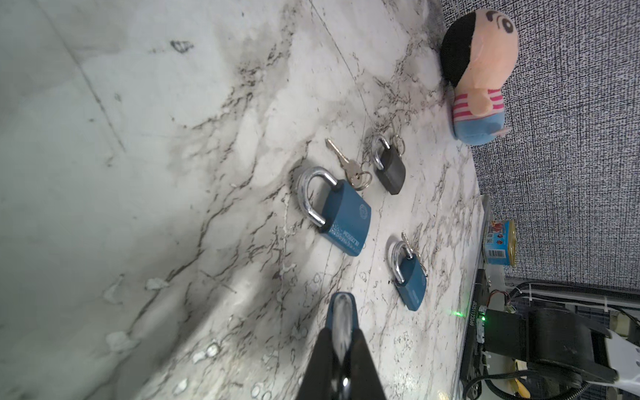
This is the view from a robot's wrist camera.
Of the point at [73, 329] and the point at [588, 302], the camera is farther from the point at [588, 302].
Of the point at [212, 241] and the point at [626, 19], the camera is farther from the point at [626, 19].
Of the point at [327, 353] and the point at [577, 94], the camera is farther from the point at [577, 94].
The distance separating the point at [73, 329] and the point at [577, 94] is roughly twenty-five inches.
